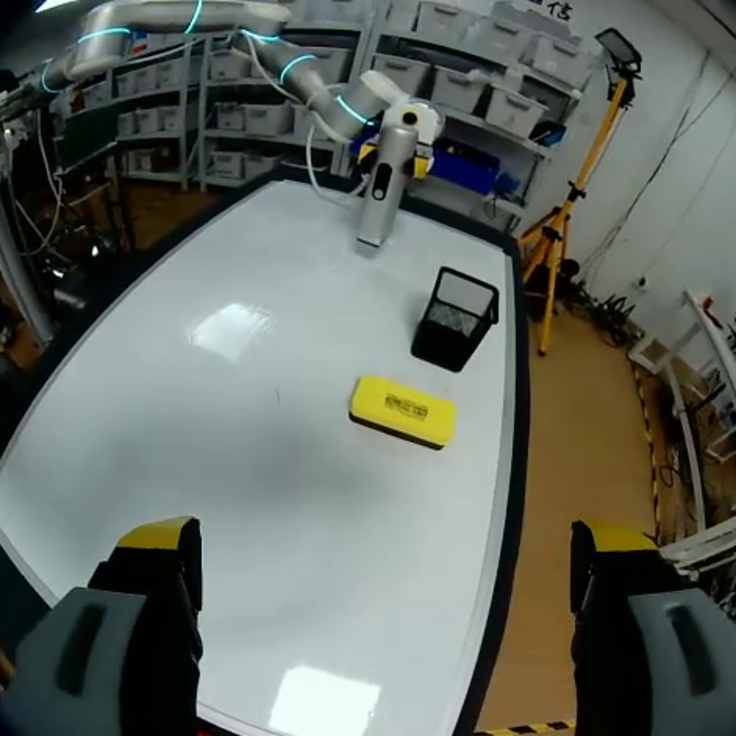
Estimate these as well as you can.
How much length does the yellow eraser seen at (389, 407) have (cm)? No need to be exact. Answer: That's around 11 centimeters.
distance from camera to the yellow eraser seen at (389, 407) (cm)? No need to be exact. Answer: Its depth is about 34 centimeters.
